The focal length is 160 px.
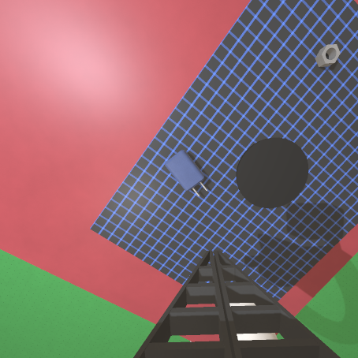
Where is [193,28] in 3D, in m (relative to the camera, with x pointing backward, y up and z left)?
(-0.175, 0.175, -0.019)

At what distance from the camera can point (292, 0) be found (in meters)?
0.158

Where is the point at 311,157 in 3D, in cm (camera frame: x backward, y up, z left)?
(-19.9, 3.1, -18.4)

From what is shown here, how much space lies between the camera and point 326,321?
4.377ft

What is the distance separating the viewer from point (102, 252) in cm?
26.1

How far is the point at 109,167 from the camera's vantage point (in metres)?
0.226

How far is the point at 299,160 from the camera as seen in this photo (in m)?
0.198

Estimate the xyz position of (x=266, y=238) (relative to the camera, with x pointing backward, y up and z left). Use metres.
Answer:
(-0.235, -0.089, -0.135)

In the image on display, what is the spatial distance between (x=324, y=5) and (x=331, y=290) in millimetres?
1922

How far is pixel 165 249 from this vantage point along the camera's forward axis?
0.252m

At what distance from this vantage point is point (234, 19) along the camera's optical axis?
16.9 centimetres

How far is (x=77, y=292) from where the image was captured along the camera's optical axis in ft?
4.613

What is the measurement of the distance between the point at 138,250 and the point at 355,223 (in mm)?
331

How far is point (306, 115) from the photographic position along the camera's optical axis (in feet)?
0.612

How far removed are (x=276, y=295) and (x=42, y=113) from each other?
1.420 ft
